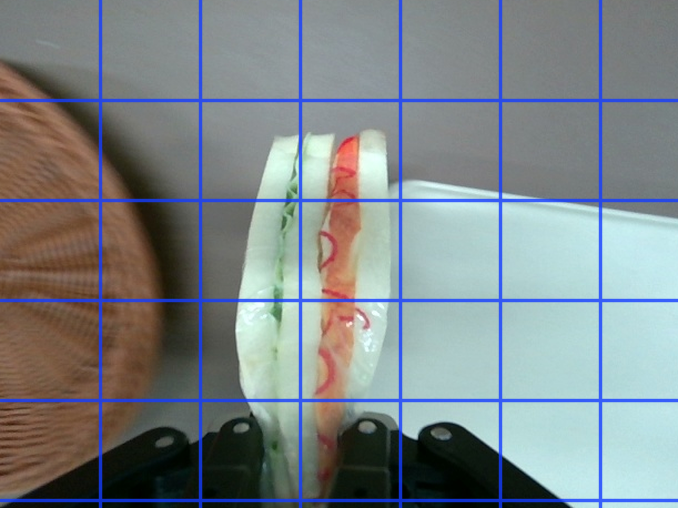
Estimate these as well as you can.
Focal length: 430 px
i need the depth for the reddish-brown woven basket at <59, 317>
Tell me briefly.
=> Depth: 29.6 cm.
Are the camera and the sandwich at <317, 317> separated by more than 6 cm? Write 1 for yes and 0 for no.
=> 1
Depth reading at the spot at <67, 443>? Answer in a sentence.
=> I'd estimate 28.5 cm.
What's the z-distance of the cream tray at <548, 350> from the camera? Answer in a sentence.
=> I'd estimate 30.7 cm.
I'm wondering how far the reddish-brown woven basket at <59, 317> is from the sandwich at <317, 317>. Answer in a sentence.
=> It comes to 25.2 cm.
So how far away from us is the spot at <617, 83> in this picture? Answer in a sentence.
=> Its depth is about 26.3 cm.
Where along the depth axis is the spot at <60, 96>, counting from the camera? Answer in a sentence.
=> It's roughly 27.0 cm from the lens.
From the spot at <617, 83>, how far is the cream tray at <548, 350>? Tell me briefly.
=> Approximately 18.0 cm.
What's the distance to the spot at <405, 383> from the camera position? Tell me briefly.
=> Somewhere near 31.6 cm.
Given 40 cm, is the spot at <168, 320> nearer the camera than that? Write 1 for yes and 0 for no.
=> 1
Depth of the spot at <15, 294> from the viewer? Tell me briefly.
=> Depth: 29.3 cm.
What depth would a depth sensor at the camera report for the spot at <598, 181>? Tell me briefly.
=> Roughly 27.7 cm.
